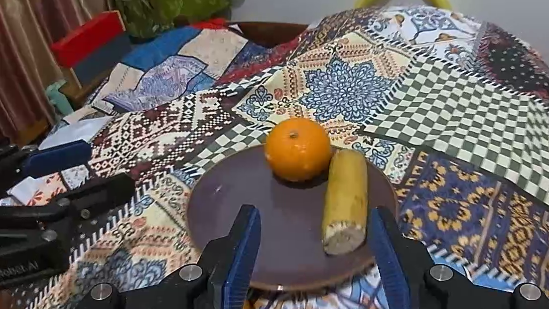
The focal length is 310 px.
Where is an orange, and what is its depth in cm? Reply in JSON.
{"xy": [297, 149], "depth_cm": 29.6}
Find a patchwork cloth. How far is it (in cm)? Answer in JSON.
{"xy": [471, 108], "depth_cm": 37.8}
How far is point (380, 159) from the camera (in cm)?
32.5
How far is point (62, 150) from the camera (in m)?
0.162
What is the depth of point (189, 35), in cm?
97.0
